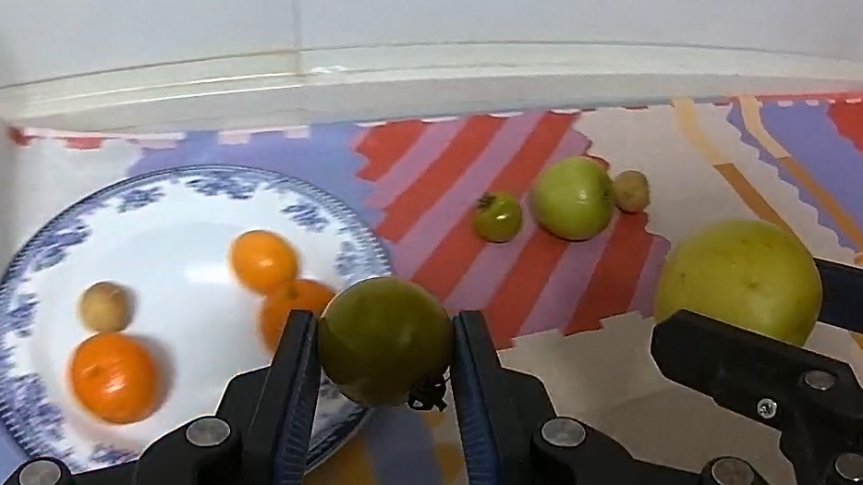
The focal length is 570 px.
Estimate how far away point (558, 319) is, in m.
0.283
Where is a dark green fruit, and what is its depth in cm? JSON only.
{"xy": [385, 339], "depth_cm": 11.0}
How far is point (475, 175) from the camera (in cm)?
37.7
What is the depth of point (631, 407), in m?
0.239
